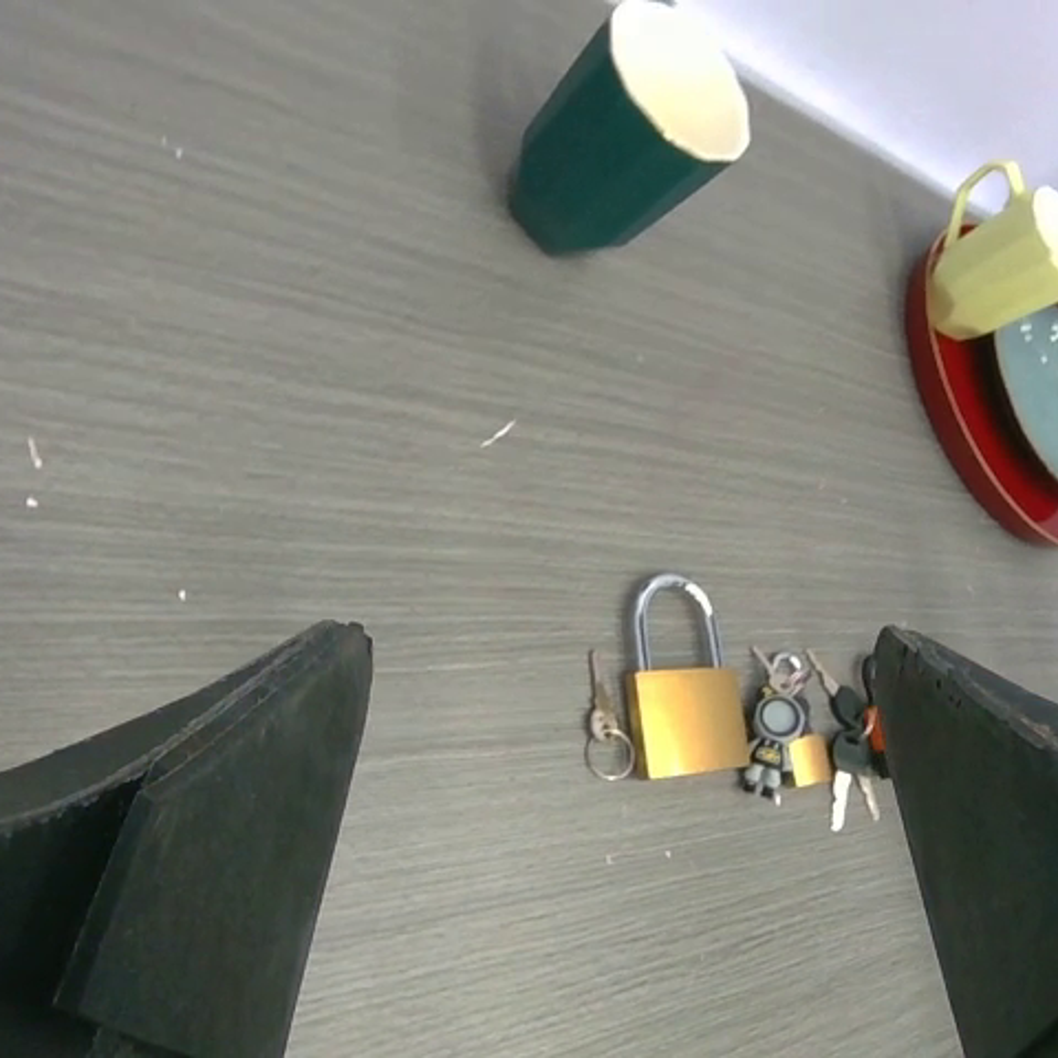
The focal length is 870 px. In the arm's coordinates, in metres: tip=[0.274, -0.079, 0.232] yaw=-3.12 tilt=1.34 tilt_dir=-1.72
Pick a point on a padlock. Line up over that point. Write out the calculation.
Padlock: at (686, 710)
Spot straight below the gripper: (265, 778)
Gap right in the picture ≈ 0.183 m
Gap up in the picture ≈ 0.044 m
Picture right, in the arm's axes = (cos(yaw), sin(yaw)) = (cos(-3.12), sin(-3.12)) = (-1.000, -0.022)
Picture up, in the arm's axes = (-sin(yaw), cos(yaw)) = (0.022, -1.000)
Move = gap right · picture right + gap up · picture up = 0.183 · (-1.000, -0.022) + 0.044 · (0.022, -1.000) = (-0.182, -0.048) m
New position = tip + move = (0.274, -0.079) + (-0.182, -0.048) = (0.092, -0.127) m
Length of the move = √((-0.182)² + (-0.048)²) = 0.188 m
Lined up already (within 0.02 m)? 0.188 ≥ 0.02, so no
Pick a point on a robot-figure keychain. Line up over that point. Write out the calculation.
Robot-figure keychain: at (783, 715)
Spot straight below the gripper: (265, 778)
Gap right in the picture ≈ 0.247 m
Gap up in the picture ≈ 0.050 m
Picture right, in the arm's axes = (cos(yaw), sin(yaw)) = (cos(-3.12), sin(-3.12)) = (-1.000, -0.022)
Picture up, in the arm's axes = (-sin(yaw), cos(yaw)) = (0.022, -1.000)
Move = gap right · picture right + gap up · picture up = 0.247 · (-1.000, -0.022) + 0.050 · (0.022, -1.000) = (-0.246, -0.055) m
New position = tip + move = (0.274, -0.079) + (-0.246, -0.055) = (0.028, -0.134) m
Length of the move = √((-0.246)² + (-0.055)²) = 0.252 m
Lined up already (within 0.02 m)? 0.252 ≥ 0.02, so no
